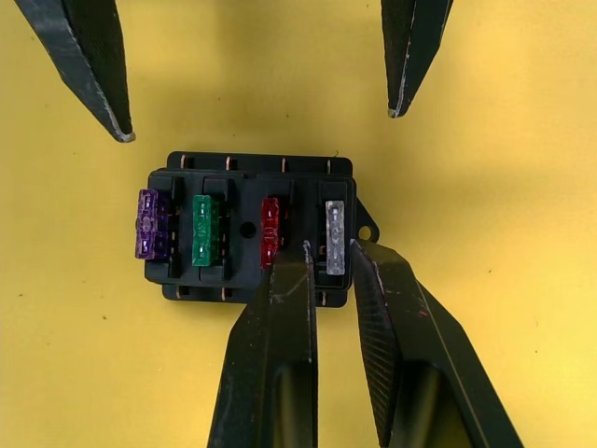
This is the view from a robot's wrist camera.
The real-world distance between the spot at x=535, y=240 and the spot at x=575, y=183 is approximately 2.6 centimetres.
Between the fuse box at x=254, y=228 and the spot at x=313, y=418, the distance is 6.9 centimetres.
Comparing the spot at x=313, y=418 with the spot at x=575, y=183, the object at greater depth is the spot at x=575, y=183.
